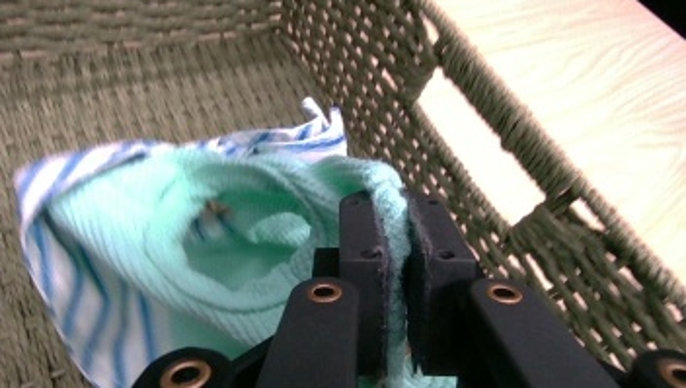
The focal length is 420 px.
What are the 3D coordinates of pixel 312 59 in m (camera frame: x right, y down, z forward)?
(-0.022, -0.096, 0.305)

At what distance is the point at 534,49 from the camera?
0.430m

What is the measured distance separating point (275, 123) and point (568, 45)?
14.02 inches

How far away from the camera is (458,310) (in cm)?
7.7

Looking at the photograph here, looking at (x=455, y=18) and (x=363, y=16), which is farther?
(x=455, y=18)

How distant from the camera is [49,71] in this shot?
0.259 m

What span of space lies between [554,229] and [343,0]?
0.174 m

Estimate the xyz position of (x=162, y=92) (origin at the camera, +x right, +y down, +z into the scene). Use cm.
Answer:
(-11.5, -6.5, 27.2)

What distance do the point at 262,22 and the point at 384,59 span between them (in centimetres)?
12.8

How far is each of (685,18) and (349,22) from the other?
4.009 feet

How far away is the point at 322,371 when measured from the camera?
0.054 m

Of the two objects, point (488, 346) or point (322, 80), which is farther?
point (322, 80)

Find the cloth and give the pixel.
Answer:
(162, 229)

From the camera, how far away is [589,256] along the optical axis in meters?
0.163

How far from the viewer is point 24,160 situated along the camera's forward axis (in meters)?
0.225

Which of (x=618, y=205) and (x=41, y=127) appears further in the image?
(x=618, y=205)

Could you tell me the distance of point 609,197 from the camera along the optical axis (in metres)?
0.336

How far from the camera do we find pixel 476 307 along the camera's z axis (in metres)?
0.068
